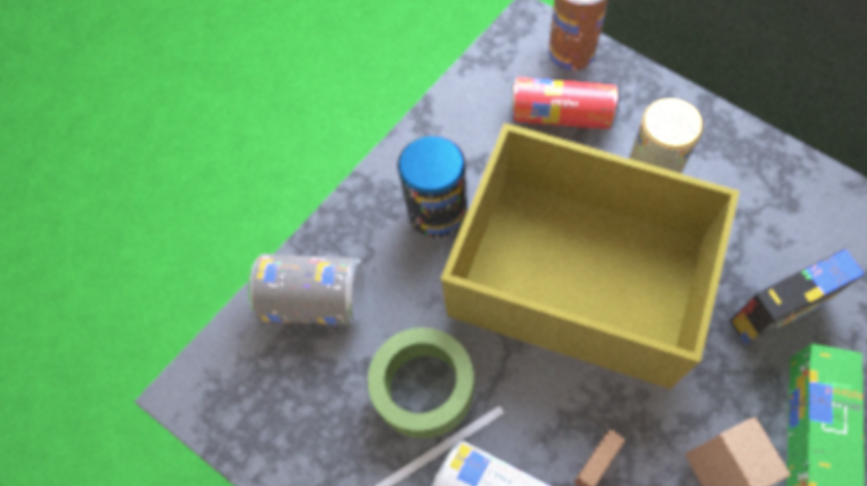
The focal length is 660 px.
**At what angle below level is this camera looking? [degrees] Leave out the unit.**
63

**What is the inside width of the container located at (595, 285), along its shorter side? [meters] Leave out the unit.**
0.185

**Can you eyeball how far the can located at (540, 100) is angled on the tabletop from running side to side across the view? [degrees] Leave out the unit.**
8

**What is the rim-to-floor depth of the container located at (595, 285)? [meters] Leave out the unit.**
0.101

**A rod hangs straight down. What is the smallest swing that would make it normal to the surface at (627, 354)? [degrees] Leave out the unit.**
90

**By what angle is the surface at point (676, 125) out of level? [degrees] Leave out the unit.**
0

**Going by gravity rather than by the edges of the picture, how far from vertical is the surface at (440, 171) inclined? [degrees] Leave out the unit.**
90

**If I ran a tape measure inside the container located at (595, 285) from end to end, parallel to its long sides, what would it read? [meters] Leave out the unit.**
0.250

